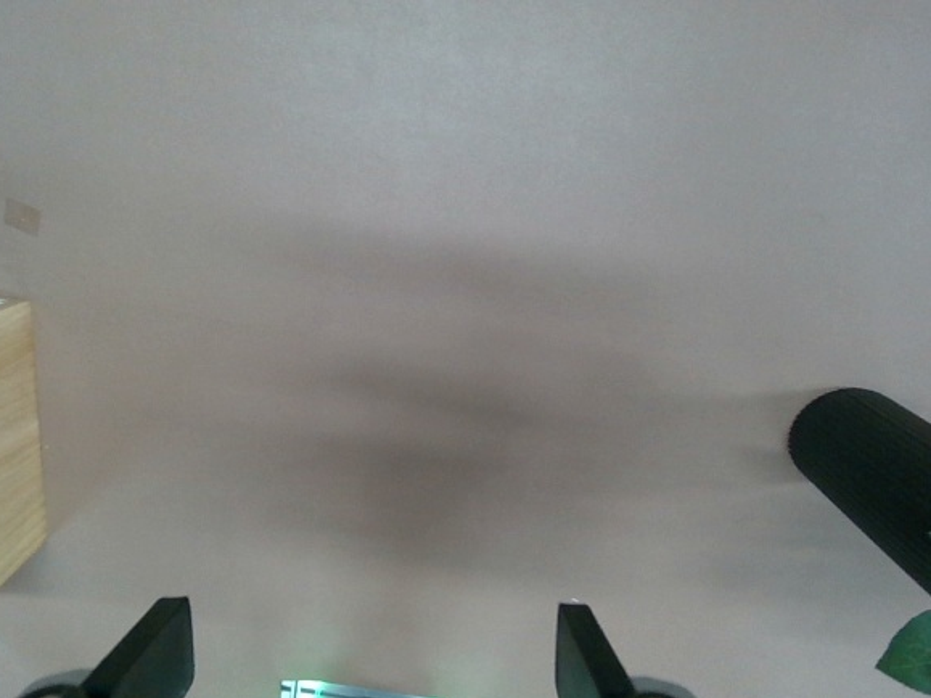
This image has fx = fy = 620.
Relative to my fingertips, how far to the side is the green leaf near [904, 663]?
Right: 29.0 cm.
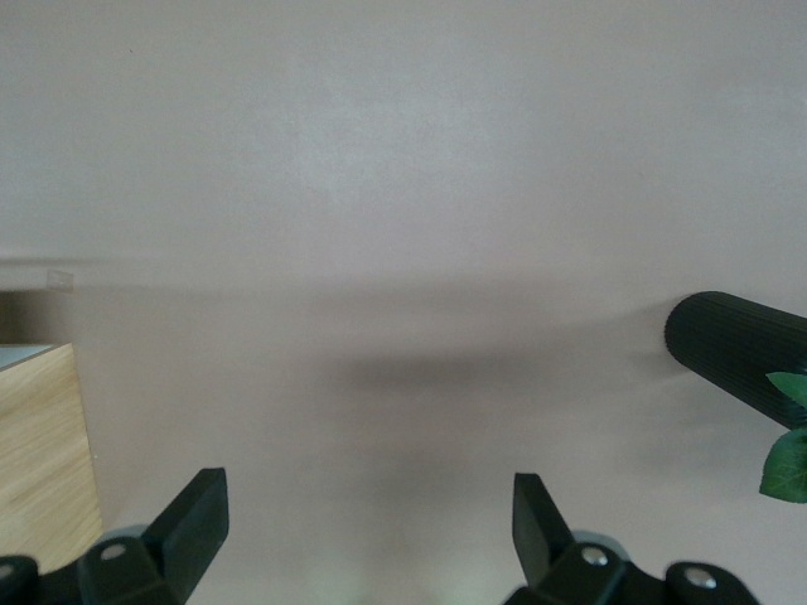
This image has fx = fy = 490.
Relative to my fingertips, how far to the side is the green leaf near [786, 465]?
Right: 28.3 cm.
